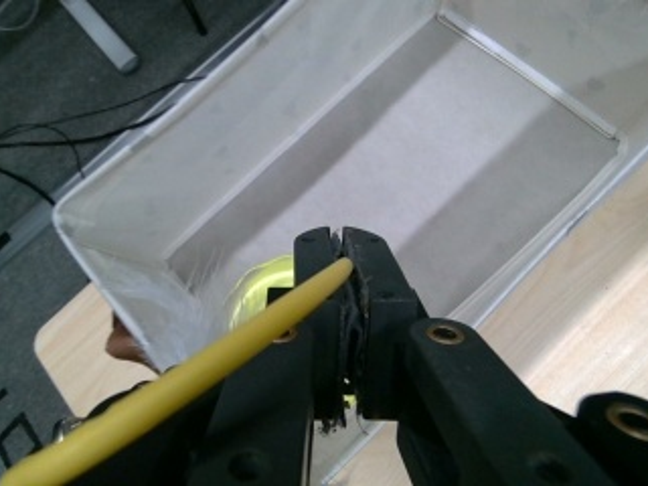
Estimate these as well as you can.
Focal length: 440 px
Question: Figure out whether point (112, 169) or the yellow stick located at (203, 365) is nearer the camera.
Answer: yellow stick located at (203, 365)

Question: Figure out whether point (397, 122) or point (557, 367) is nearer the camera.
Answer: point (557, 367)

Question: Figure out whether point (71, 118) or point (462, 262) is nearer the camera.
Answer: point (462, 262)

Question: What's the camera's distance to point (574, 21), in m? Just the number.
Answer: 0.436

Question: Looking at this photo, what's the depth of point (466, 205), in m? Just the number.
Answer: 0.486

